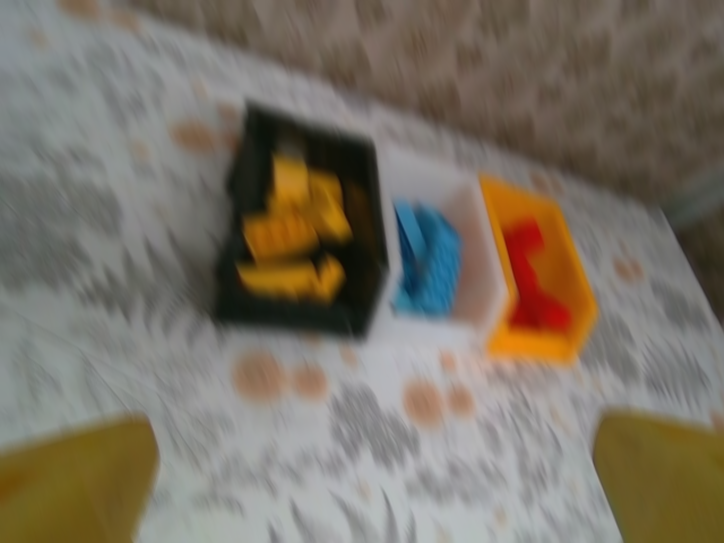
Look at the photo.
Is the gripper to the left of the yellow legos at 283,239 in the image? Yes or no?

no

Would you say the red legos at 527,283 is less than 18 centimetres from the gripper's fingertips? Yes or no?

no

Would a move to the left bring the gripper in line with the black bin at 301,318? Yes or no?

yes

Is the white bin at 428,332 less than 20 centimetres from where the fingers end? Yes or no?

no

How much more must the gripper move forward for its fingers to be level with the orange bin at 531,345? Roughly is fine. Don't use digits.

twenty-eight centimetres

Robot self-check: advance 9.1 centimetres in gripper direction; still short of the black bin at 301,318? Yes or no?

yes

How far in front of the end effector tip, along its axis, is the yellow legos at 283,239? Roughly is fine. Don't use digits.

twenty-eight centimetres

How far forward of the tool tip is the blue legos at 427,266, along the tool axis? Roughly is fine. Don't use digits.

thirty centimetres

